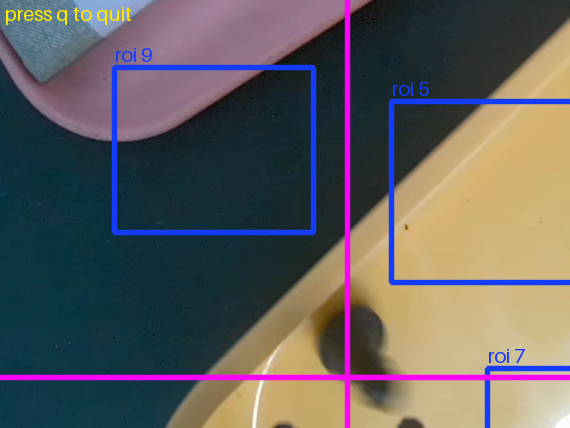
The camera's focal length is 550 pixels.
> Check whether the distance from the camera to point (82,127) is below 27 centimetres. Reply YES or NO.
YES.
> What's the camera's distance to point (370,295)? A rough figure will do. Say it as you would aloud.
Seventeen centimetres.
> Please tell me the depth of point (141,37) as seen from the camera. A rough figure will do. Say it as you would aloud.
Sixteen centimetres.
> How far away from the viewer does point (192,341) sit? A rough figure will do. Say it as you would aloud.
Eighteen centimetres.
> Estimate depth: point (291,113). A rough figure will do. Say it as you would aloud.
Seventeen centimetres.
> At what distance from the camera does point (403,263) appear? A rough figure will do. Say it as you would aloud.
Seventeen centimetres.
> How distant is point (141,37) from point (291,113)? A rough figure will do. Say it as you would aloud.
Five centimetres.
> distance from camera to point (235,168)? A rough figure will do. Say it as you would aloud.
Seventeen centimetres.
